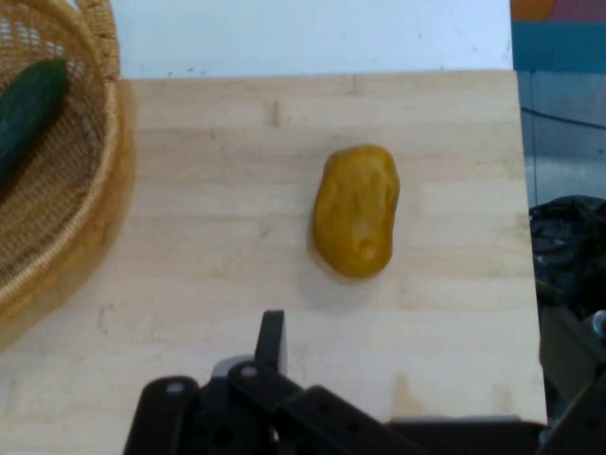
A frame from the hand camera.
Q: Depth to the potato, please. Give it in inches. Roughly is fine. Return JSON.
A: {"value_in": 15}
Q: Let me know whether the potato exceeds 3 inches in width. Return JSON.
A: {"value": false}
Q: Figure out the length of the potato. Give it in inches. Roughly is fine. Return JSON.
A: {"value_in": 4}
